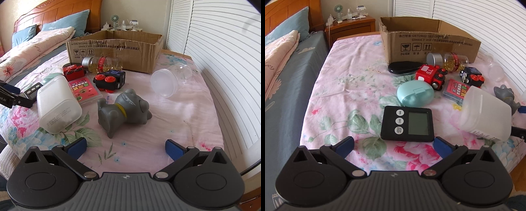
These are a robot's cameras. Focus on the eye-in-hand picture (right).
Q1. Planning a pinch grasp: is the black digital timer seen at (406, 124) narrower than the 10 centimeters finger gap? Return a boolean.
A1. True

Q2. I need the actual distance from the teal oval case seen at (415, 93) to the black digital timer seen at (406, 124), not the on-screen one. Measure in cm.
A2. 4.8 centimeters

